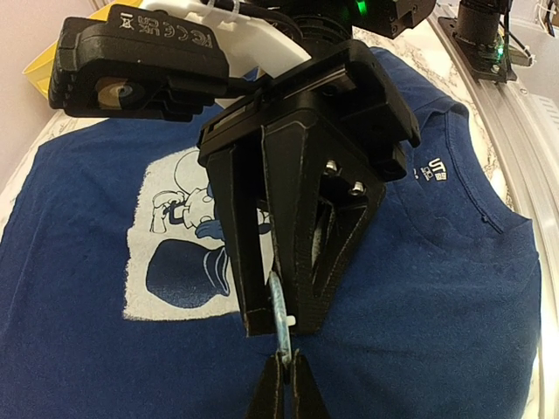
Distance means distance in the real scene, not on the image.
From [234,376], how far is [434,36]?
0.48m

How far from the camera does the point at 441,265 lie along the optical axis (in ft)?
0.56

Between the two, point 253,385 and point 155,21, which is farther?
point 253,385

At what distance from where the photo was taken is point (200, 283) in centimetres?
19.9

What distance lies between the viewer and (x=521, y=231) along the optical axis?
0.17 m

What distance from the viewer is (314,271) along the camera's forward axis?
0.12 m

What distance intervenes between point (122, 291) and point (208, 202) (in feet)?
0.34

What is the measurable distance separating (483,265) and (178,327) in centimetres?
21.1

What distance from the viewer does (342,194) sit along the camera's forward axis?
0.13m

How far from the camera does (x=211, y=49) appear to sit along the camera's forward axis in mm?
78

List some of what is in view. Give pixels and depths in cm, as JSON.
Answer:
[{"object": "navy T-shirt", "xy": [437, 288], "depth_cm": 16.5}]

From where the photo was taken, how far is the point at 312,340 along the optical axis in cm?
16.4

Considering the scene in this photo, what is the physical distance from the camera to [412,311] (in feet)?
0.53

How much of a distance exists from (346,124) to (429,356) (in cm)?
13.7

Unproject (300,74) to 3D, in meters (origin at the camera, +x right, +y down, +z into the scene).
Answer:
(0.006, -0.054, 0.104)

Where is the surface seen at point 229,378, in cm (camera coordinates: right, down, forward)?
(-3.4, 10.0, 16.0)

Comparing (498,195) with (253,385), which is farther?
(498,195)
